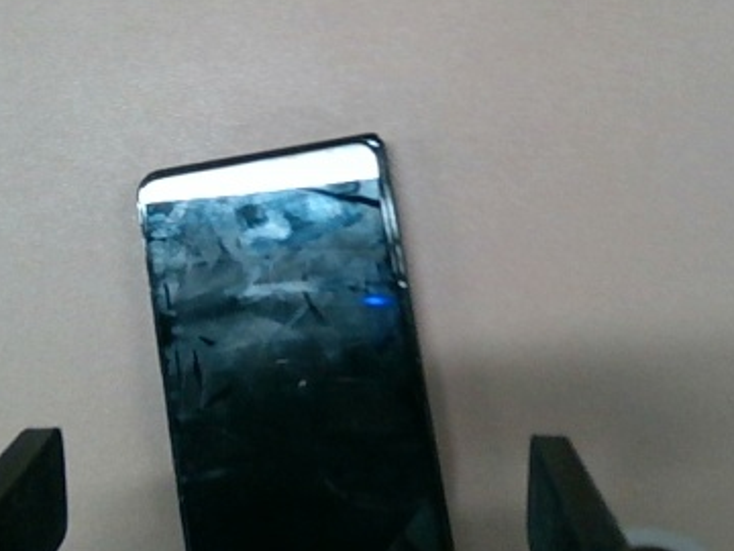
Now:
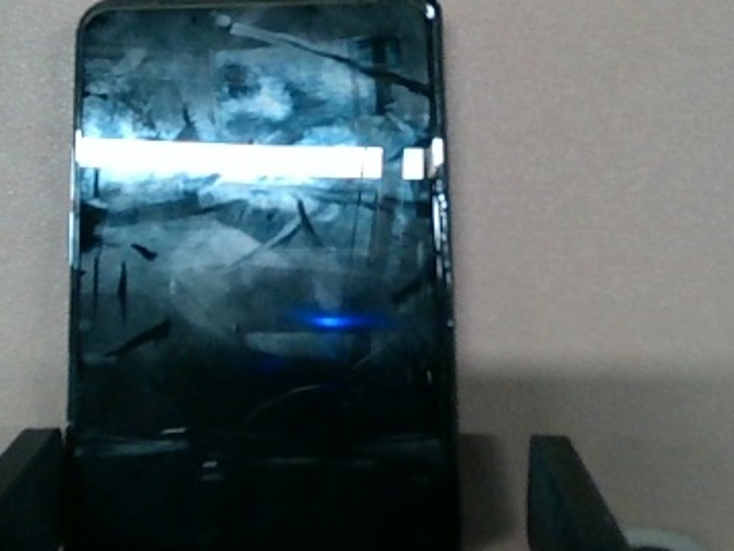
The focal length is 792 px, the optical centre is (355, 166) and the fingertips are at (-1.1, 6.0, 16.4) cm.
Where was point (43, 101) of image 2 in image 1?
[120, 241]
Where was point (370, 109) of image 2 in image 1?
[344, 222]
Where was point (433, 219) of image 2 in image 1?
[397, 291]
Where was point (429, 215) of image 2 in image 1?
[394, 289]
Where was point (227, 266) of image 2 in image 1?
[263, 343]
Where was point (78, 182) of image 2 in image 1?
[155, 299]
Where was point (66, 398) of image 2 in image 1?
[170, 446]
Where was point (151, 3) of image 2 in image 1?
[184, 169]
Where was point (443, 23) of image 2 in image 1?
[388, 145]
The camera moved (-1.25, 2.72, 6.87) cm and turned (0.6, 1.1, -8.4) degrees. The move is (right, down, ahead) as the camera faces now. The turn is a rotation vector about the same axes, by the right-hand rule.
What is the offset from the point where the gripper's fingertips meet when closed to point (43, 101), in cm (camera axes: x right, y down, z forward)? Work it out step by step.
In image 1: (120, 241)
Lens distortion: small
With the camera's turn undone = (120, 241) rotated by (-0.6, -1.1, 8.4) degrees = (94, 213)
Parallax in y = 213 - 101 = 112 px
Pixels from centre = 213 - 166 = 47 px
Depth = (focal length · move down - pixels from centre · move ahead) / parallax = (792 · 2.72 - 47 · 6.87) / 112 = (2154.24 - 322.89) / 112 = 1831.35 / 112 = 16.4 cm
Right of the camera = (x - centre x) · depth / focal length = (43 - 355) · 16.4 / 792 = -6.5 cm
Down from the camera = (y - centre y) · depth / focal length = (101 - 166) · 16.4 / 792 = -1.3 cm
From the fingertips = (right, down, depth) - fingertips = (-6.5, -1.3, 16.4) - (-1.1, 6.0, 16.4) = (-5.4, -7.3, 0.0) cm
Would the fingertips close on that exact spot? no
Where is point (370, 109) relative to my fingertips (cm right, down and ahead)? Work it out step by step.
In image 1: (344, 222)
Lens distortion: small
With the camera's turn undone = (344, 222) rotated by (-0.6, -1.1, 8.4) degrees = (320, 227)
Parallax in y = 227 - 109 = 118 px
Pixels from centre = 227 - 166 = 61 px
Depth = (focal length · move down - pixels from centre · move ahead) / parallax = (792 · 2.72 - 61 · 6.87) / 118 = (2154.24 - 419.07) / 118 = 1735.17 / 118 = 14.7 cm
Right of the camera = (x - centre x) · depth / focal length = (370 - 355) · 14.7 / 792 = 0.3 cm
Down from the camera = (y - centre y) · depth / focal length = (109 - 166) · 14.7 / 792 = -1.1 cm
From the fingertips = (right, down, depth) - fingertips = (0.3, -1.1, 14.7) - (-1.1, 6.0, 16.4) = (1.4, -7.1, -1.7) cm
Would the fingertips close on that exact spot? no
